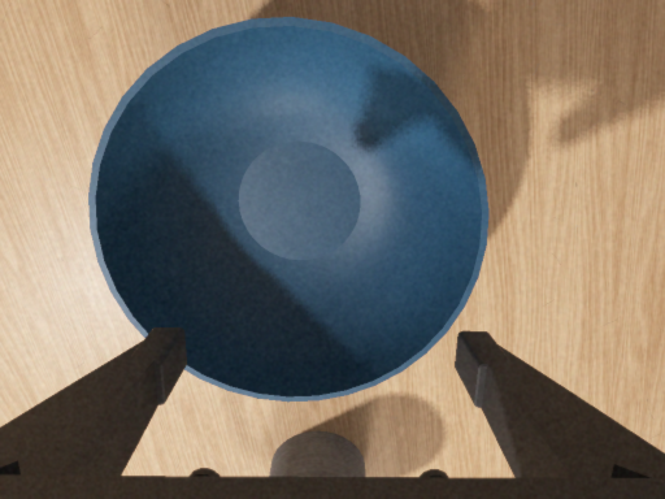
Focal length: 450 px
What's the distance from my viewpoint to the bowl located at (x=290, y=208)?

25.2 centimeters

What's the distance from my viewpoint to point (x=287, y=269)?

26.3 centimeters

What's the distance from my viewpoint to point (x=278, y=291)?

26.2 centimeters

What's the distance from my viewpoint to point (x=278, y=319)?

25.6 centimeters

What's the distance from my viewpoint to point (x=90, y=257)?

26.7 centimeters

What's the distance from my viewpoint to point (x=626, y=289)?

27.3 centimeters

